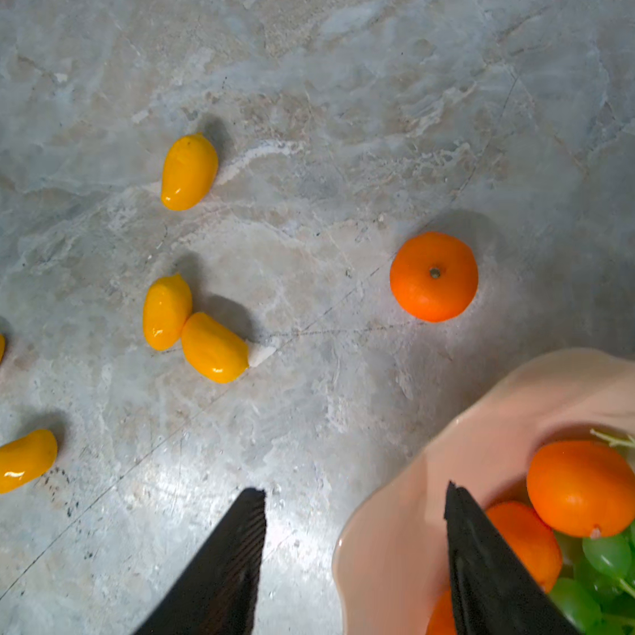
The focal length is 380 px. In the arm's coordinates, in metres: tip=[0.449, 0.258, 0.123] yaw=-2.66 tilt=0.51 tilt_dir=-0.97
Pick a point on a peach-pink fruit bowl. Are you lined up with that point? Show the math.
Peach-pink fruit bowl: pixel (404, 538)
Going straight down, the gripper lands at: (360, 400)
Error right in the image ≈ 0.020 m
Error up in the image ≈ -0.048 m
Image right, in the arm's axes = (cos(yaw), sin(yaw)) = (cos(-2.66), sin(-2.66)) = (-0.886, -0.463)
Image up, in the arm's axes = (-sin(yaw), cos(yaw)) = (0.463, -0.886)
Move = error right · image right + error up · image up = 0.020 · (-0.886, -0.463) + (-0.048) · (0.463, -0.886) = (-0.040, 0.033) m
Target = tip + move = (0.449, 0.258) + (-0.040, 0.033) = (0.409, 0.291) m
Distance to move = √((-0.040)² + 0.033²) = 0.052 m
Lined up (within 0.02 m)? 0.052 ≥ 0.02, so no
